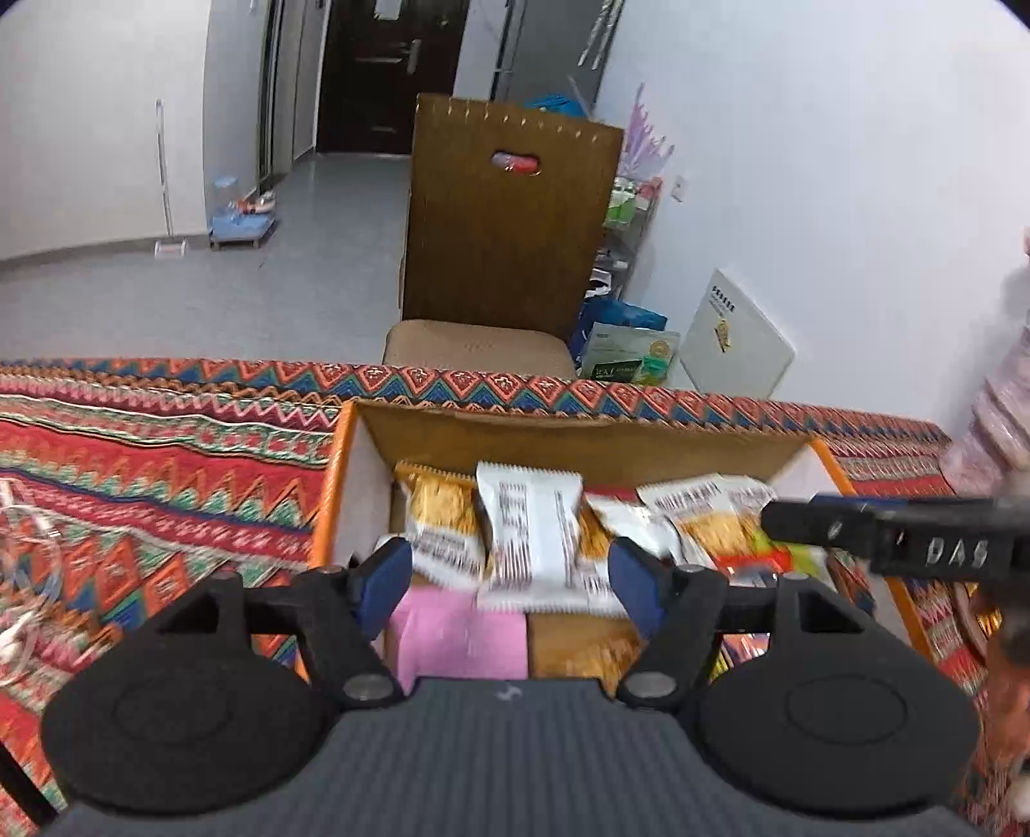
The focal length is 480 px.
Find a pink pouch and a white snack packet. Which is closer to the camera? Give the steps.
Pink pouch: at (445, 637), depth ~ 21.3 cm
White snack packet: at (531, 507), depth ~ 26.5 cm
Comparison: 21.3 < 26.5
Answer: pink pouch
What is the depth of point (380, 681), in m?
0.06
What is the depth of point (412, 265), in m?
0.87
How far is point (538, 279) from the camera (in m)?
0.93
